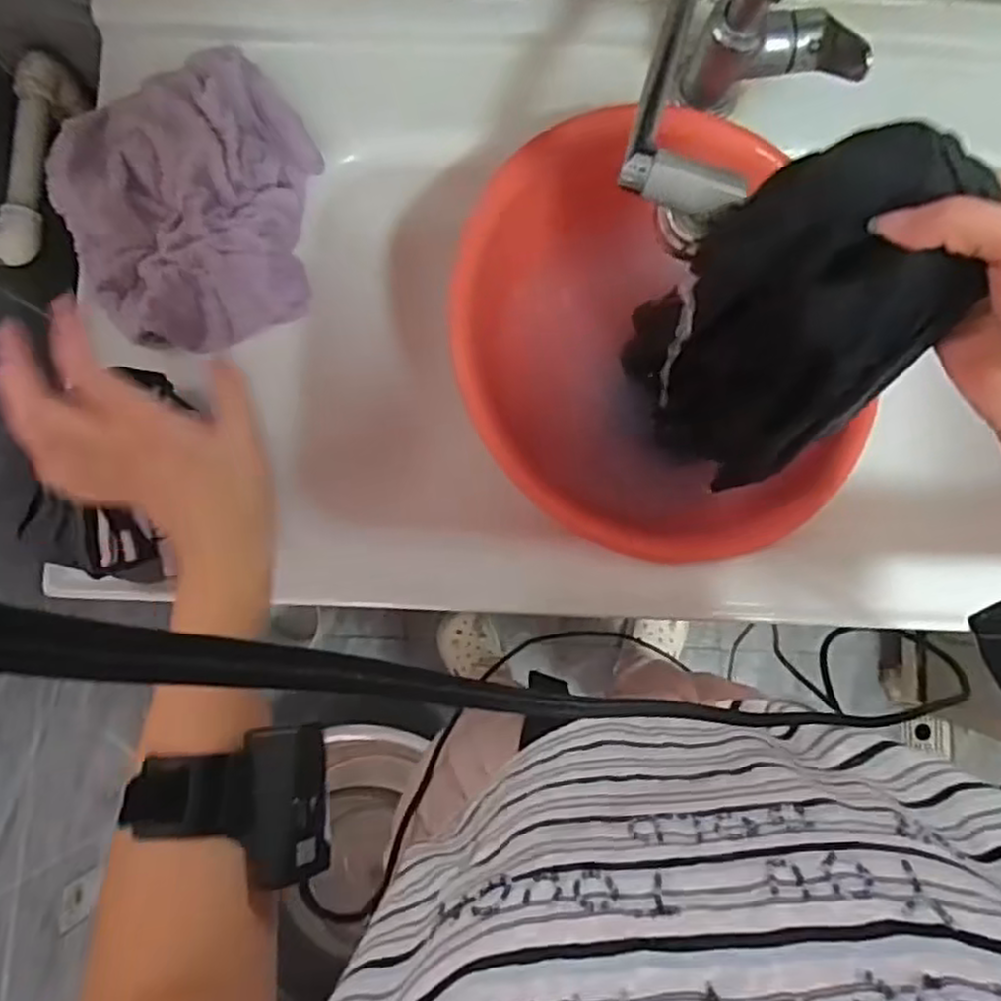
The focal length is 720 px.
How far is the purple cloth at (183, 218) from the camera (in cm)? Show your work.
Edge pixels: (150, 77), (280, 325)
True size ≈ 22.9 cm
Apparent size = √((280 − 150)² + (325 − 77)²) = 280 px
Distance from the camera = focal length × true size ÷ apparent size = 720 × 22.9 ÷ 280 = 58.9 cm
